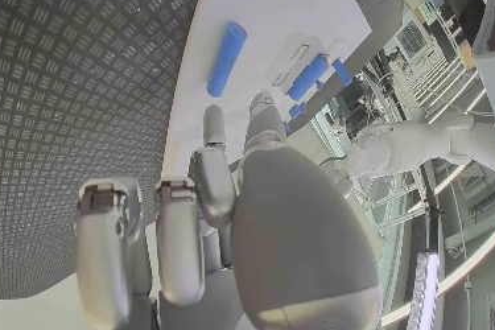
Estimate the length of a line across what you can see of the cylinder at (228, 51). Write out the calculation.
Actual size ~ 5.0 cm
Edges: (213, 97), (238, 24)
Size in the image = sqrt((238 - 213)**2 + (97 - 24)**2) = 77 px
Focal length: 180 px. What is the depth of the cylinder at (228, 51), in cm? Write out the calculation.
Distance from the camera = focal length * actual size / size in the image = 180 * 5.0 / 77 = 11.7 cm
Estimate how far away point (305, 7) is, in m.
0.134
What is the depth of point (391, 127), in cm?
38.1
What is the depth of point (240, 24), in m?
0.114
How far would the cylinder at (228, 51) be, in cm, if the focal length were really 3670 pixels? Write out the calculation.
Distance from the camera = focal length * actual size / size in the image = 3670 * 5.0 / 77 = 238.3 cm
